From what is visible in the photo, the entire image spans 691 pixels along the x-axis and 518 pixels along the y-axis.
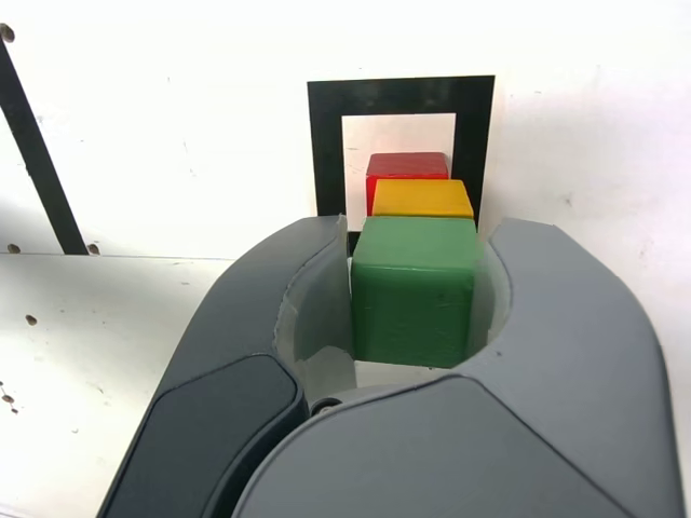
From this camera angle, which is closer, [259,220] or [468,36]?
[468,36]

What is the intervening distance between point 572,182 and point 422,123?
0.09 m

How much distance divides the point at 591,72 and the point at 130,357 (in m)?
0.37

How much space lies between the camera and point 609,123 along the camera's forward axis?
217mm

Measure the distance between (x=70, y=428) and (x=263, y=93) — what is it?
0.38 metres

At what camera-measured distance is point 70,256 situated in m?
0.30

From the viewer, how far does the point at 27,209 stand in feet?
0.94

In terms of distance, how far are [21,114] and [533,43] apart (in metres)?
0.29

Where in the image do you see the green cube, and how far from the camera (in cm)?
[414,290], 11.9 cm

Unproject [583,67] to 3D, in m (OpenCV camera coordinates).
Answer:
(0.119, -0.095, 0.206)

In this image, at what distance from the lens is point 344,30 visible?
0.21 meters

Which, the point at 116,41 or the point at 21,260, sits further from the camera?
the point at 21,260

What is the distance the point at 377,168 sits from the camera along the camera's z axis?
21.7 centimetres

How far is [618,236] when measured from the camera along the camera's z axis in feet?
0.81

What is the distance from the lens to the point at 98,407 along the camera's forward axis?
384mm

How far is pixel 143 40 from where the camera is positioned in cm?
22.5

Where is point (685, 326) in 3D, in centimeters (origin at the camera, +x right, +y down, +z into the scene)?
(22.1, 4.3, 26.9)

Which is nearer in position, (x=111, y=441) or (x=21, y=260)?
(x=21, y=260)
